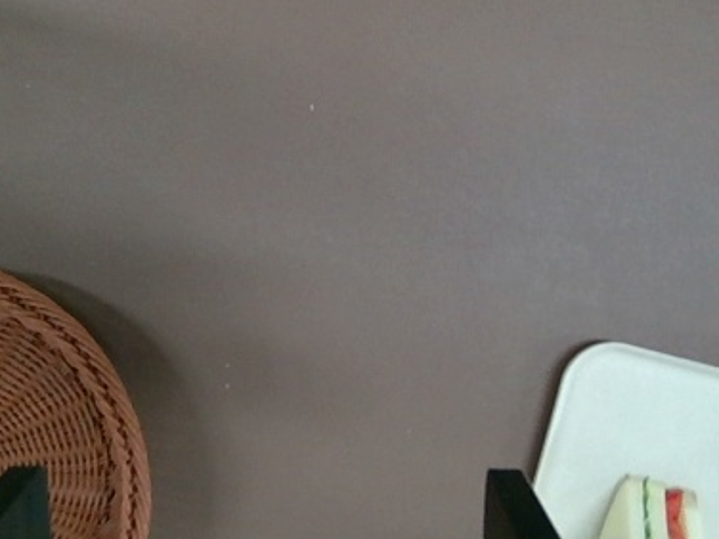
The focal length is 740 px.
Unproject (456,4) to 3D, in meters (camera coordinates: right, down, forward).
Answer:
(0.064, -0.178, 0.492)

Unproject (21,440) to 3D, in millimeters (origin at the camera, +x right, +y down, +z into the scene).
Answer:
(-224, 114, 486)

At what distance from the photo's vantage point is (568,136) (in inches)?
19.69

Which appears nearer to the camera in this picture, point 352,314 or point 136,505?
point 136,505

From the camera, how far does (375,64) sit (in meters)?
0.494

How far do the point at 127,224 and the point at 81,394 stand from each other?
117 millimetres

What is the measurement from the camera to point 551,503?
1.690 ft

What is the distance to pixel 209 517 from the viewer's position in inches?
20.08

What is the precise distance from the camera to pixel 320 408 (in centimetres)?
50.7

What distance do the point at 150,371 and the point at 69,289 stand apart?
3.08 inches

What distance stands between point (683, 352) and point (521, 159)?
0.560ft

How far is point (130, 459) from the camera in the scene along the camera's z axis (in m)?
0.446

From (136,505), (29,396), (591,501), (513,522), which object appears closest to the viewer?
(513,522)

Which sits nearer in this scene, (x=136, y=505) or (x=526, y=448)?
(x=136, y=505)

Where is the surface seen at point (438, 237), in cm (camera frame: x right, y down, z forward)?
(5.3, -2.2, 50.2)

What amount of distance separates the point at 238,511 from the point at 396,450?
0.382ft

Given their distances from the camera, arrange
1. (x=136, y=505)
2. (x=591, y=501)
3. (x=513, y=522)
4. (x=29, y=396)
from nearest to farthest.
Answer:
(x=513, y=522) → (x=136, y=505) → (x=29, y=396) → (x=591, y=501)

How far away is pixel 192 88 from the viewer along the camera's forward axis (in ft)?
1.612

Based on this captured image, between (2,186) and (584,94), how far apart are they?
39.8 cm

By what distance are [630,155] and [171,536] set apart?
405mm

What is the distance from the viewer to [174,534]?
0.510 metres

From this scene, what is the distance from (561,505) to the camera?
51.5 cm

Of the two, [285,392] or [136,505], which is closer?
[136,505]
